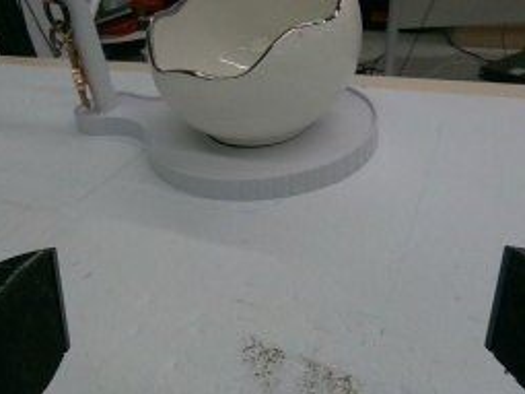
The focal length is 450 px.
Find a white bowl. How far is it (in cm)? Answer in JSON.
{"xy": [229, 48], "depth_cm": 33.0}
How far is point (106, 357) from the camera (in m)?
0.20
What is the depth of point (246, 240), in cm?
24.5
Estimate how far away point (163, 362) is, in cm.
19.0
